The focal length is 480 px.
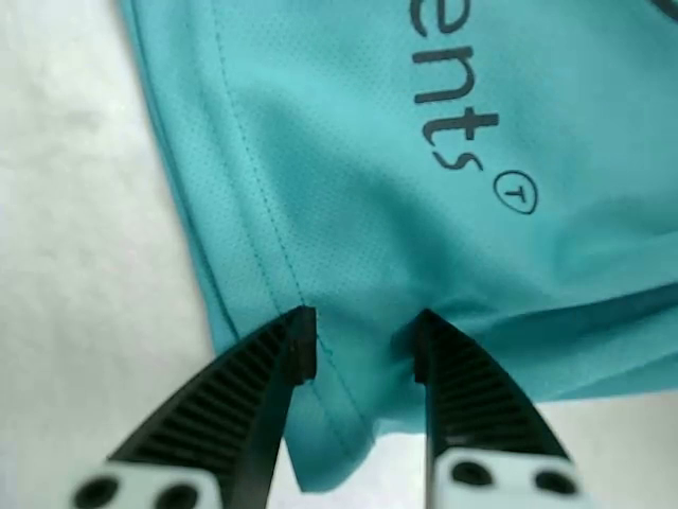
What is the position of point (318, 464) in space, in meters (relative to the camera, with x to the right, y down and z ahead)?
(-0.006, 0.063, 0.143)

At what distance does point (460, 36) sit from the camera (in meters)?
0.139

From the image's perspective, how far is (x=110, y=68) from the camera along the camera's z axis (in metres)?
0.139

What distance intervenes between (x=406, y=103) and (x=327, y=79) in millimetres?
24

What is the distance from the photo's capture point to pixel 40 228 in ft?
0.473

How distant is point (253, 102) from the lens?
13.5 centimetres

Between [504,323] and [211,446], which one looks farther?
[504,323]

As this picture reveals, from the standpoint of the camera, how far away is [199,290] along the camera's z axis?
0.146 metres

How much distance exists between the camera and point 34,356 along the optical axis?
15.0 cm

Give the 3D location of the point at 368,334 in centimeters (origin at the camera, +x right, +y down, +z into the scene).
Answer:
(0.9, 2.4, 14.1)

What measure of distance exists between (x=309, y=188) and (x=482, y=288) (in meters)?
0.058

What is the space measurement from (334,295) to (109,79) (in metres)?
0.090

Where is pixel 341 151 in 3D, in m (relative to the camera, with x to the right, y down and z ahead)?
(0.001, -0.029, 0.135)

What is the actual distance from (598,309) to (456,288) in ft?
0.144

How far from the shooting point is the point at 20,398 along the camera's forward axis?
152mm

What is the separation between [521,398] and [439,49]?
0.099 meters

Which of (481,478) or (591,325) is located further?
(591,325)

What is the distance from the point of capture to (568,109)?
0.141 m

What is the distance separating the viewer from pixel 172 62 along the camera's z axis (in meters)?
0.134

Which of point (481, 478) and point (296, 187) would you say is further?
point (296, 187)

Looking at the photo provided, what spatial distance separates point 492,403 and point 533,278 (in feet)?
0.182
